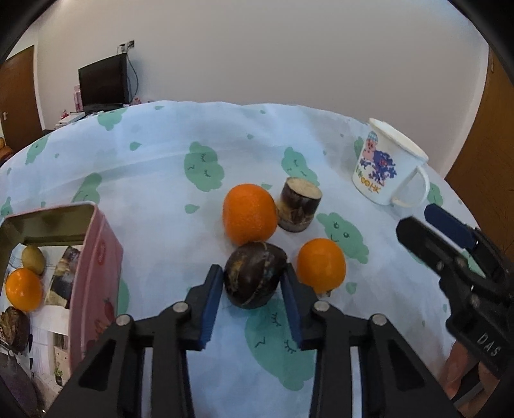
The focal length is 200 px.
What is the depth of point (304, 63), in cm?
80.0
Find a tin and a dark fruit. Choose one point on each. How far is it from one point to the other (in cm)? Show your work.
Tin: at (96, 257), depth ≈ 8.9 cm
Dark fruit: at (254, 277), depth ≈ 10.4 cm
Offset in the image plane ≈ 9.5 cm
Depth offset = 10.4 − 8.9 = 1.5 cm
Straight-line distance = √(offset in the image plane² + depth offset²) = √(9.5² + 1.5²) = 9.6 cm
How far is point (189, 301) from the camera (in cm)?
8.3
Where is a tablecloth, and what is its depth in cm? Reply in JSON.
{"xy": [161, 180], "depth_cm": 19.0}
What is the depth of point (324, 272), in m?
0.12
